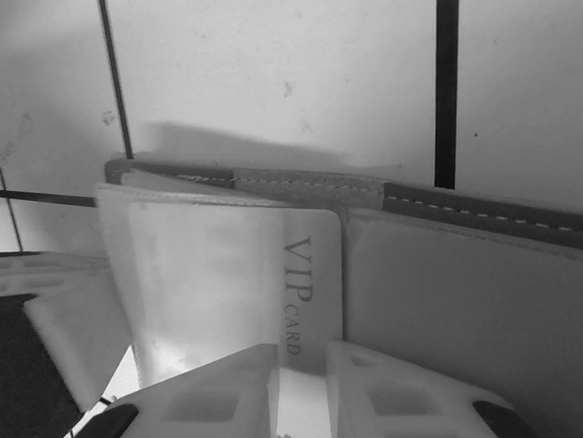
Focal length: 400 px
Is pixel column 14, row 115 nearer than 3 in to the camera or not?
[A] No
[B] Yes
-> A
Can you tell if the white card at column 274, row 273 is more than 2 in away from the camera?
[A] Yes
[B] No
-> A
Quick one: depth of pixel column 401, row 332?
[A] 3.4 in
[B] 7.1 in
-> A
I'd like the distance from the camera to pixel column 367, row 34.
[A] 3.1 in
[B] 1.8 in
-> A
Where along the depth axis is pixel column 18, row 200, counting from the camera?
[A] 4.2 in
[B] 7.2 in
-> B
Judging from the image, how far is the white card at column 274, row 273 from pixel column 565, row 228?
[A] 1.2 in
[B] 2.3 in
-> B
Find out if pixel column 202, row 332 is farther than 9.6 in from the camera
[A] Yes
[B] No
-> B
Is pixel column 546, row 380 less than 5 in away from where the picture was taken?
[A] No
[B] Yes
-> B
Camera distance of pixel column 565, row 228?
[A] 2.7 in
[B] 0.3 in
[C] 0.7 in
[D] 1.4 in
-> A
